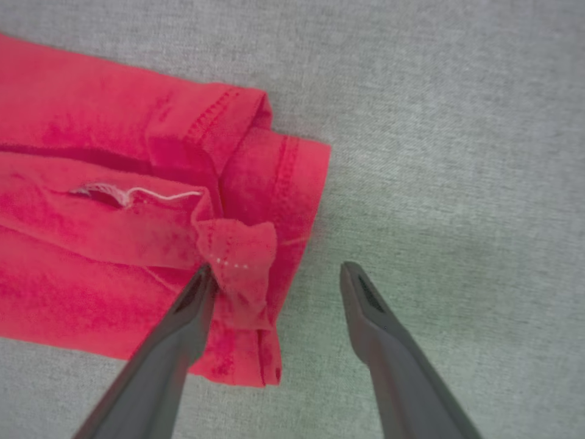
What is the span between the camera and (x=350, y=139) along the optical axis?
0.122 metres

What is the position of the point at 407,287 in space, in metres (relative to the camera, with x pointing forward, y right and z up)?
(0.126, 0.047, -0.028)

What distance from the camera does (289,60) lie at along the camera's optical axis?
0.120 m

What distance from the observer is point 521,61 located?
122 mm

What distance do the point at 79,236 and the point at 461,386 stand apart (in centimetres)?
16.7

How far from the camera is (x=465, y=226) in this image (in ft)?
0.409

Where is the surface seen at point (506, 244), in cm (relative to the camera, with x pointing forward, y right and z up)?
(12.6, 8.6, -1.0)

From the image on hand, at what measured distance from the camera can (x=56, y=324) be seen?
12.0 cm

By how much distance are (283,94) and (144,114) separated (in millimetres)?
54

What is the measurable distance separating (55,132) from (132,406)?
107mm

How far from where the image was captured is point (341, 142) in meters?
0.122

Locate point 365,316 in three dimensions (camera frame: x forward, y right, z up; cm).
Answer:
(8.3, 2.0, -2.6)

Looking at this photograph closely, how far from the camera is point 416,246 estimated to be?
0.125m

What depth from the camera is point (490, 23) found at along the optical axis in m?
0.122

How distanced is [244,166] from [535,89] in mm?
121

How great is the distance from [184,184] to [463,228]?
0.359 ft

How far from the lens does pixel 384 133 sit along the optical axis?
4.79 inches

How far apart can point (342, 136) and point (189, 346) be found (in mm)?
93
